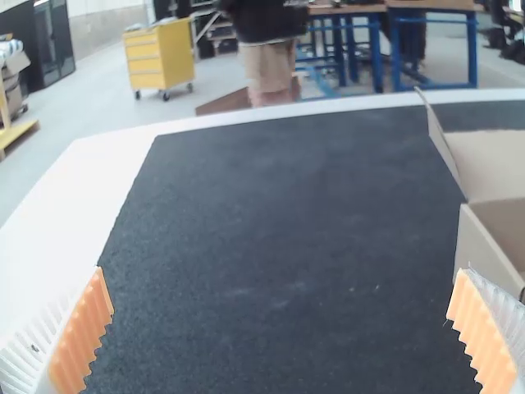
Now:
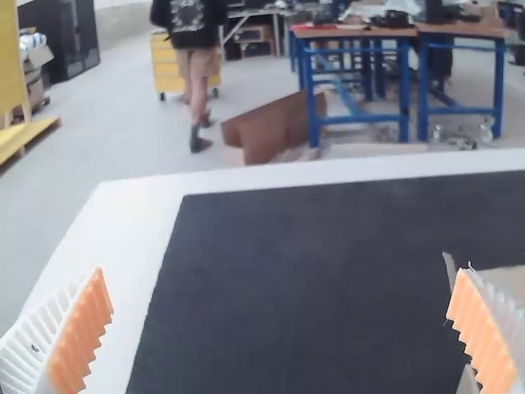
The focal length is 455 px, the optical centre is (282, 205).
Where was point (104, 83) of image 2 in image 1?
[80, 88]
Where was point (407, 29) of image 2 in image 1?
[376, 5]
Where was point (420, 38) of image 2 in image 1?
[390, 13]
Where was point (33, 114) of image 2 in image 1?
[12, 121]
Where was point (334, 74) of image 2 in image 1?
[307, 62]
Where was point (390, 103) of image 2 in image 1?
[364, 86]
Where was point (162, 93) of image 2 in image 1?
[138, 91]
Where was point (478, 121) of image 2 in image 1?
hidden
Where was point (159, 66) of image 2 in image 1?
[133, 64]
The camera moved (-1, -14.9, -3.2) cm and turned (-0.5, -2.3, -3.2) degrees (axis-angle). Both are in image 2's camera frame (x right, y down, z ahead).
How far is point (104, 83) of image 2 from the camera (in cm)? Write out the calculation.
In image 1: (80, 88)
Lens distortion: too large to triangulate
Estimated depth ≈ 659.1 cm
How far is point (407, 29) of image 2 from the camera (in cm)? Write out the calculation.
In image 1: (376, 5)
Lens distortion: too large to triangulate
Estimated depth ≈ 270.7 cm
